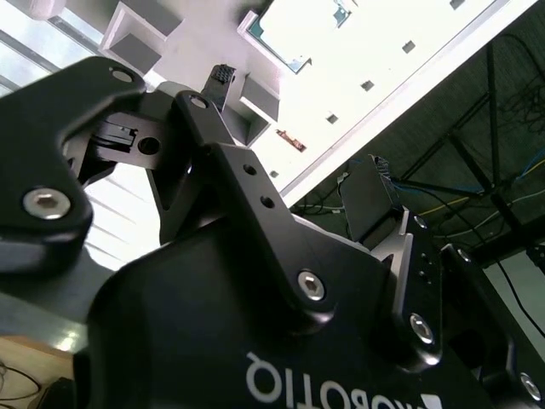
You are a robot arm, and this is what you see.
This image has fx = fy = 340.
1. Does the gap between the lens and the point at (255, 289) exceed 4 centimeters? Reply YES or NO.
YES
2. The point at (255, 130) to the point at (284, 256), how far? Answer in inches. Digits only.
8.7
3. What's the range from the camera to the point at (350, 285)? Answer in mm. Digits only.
86
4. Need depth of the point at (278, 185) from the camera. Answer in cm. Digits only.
34.6
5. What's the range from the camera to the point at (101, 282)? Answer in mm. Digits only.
66
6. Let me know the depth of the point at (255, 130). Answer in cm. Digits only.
27.9
